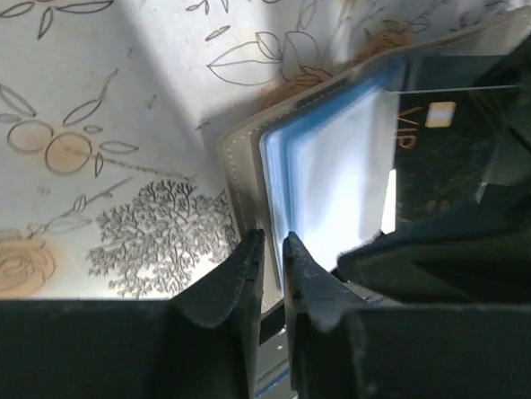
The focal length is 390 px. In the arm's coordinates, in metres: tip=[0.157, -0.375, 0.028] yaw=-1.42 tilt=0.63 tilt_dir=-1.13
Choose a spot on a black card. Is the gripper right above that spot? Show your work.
Black card: at (450, 120)
Where the gripper would land: (253, 219)
Offset right in the picture ≈ 0.075 m
Offset up in the picture ≈ 0.034 m
Picture right, in the arm's axes = (cos(yaw), sin(yaw)) = (cos(-1.42), sin(-1.42)) = (0.150, -0.989)
Picture up, in the arm's axes = (-sin(yaw), cos(yaw)) = (0.989, 0.150)
Move = offset right × picture right + offset up × picture up = 0.075 × (0.150, -0.989) + 0.034 × (0.989, 0.150) = (0.045, -0.069) m
Target = tip + move = (0.157, -0.375) + (0.045, -0.069) = (0.202, -0.444) m
Length of the move = √(0.045² + (-0.069)²) = 0.082 m
Lined up (within 0.02 m)? 0.082 ≥ 0.02, so no
